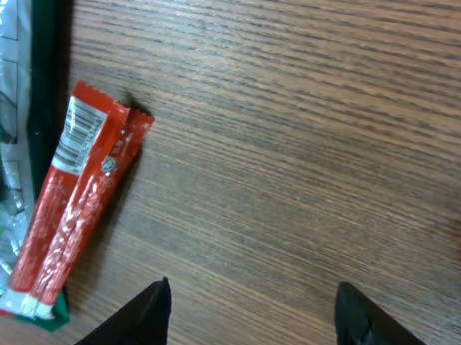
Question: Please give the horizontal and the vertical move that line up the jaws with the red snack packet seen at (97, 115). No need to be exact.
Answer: Translate 6 cm left and 4 cm up.

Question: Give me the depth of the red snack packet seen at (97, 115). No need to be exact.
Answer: Maybe 13 cm.

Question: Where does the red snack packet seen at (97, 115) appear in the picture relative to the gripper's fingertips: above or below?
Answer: The red snack packet seen at (97, 115) appears above the gripper's fingertips in the picture.

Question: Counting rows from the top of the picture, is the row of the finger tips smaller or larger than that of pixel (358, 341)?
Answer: The row number is smaller for the finger tips.

